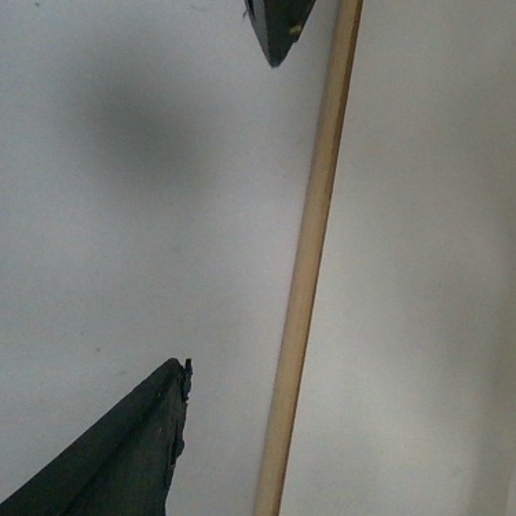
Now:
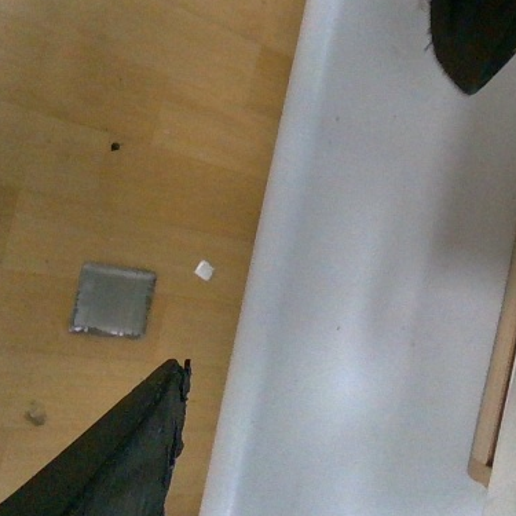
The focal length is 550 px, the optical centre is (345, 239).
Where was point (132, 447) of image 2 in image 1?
on the gripper
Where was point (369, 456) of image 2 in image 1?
out of view
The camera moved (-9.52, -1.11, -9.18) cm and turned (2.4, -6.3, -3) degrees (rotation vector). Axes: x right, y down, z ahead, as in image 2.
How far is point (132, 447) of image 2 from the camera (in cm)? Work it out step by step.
Same point in image 1: it moves with the camera, so can't triangulate
Depth by eye ≈ 7.8 cm
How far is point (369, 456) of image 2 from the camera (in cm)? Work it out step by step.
Same point in image 1: out of view, so can't triangulate
Depth by eye ≈ 27.3 cm
